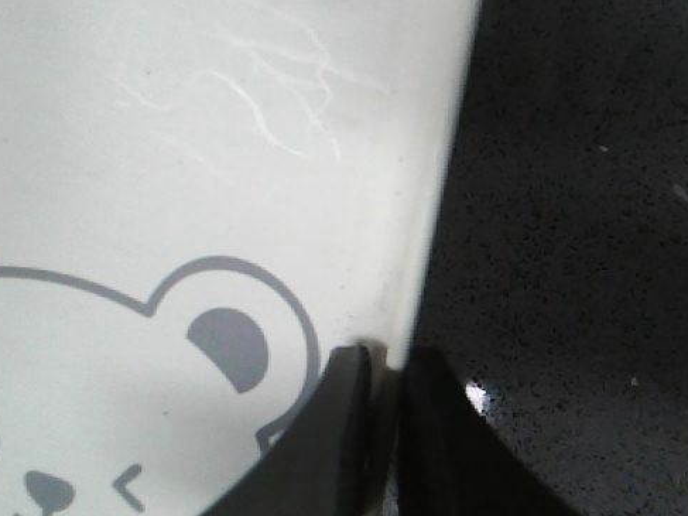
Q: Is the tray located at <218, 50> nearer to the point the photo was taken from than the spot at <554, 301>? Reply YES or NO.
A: YES
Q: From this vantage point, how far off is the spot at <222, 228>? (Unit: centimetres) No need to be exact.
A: 13 centimetres
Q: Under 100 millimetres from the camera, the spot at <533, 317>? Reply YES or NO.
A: NO
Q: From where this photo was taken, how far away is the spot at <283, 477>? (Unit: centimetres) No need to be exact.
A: 8 centimetres
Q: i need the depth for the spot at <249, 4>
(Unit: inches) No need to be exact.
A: 5 inches
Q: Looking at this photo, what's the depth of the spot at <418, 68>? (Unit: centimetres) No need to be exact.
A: 12 centimetres
